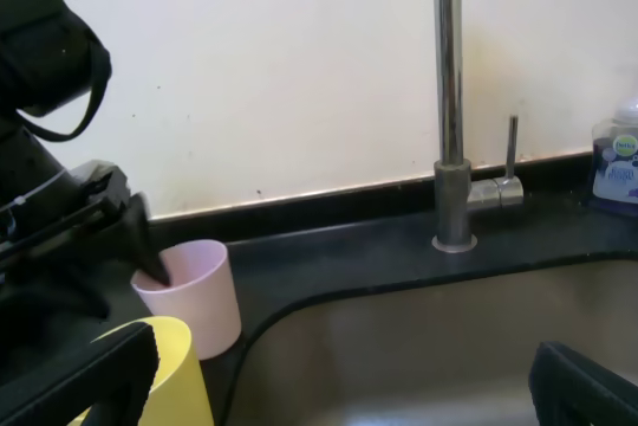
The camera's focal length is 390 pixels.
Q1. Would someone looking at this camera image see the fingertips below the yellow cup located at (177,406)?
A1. No.

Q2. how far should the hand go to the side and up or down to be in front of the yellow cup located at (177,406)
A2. Left 0.091 meters and down 0.113 meters.

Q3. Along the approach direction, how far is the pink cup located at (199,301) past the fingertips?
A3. About 0.165 meters.

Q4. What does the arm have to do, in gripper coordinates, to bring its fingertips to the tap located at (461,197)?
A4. Right 0.117 meters, down 0.097 meters and forward 0.298 meters.

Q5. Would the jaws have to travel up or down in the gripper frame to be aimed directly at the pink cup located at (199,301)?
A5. Down.

